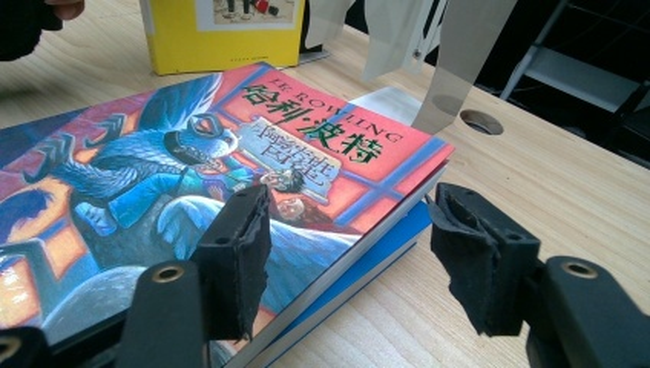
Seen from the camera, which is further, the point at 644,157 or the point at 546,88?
the point at 546,88

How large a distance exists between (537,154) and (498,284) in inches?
12.98

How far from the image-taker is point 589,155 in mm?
359

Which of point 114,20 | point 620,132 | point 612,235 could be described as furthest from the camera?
point 620,132

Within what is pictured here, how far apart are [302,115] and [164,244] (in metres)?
0.117

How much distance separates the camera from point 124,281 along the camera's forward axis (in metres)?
0.120

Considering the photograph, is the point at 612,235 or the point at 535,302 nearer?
the point at 535,302

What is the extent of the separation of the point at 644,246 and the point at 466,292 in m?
0.291

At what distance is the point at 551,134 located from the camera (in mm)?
380

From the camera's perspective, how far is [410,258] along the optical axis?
0.707 ft

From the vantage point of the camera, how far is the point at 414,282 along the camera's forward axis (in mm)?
203

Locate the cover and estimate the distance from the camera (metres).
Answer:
[192, 167], 0.166 metres

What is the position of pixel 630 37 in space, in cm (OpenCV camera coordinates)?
(133.8, -64.3, 144.4)

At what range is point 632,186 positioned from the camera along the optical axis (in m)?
0.330

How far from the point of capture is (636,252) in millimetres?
260

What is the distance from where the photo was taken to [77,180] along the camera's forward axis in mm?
149

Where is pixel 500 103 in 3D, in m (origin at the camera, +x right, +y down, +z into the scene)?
(0.222, -0.103, 0.415)

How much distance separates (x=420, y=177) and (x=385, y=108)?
0.611 ft
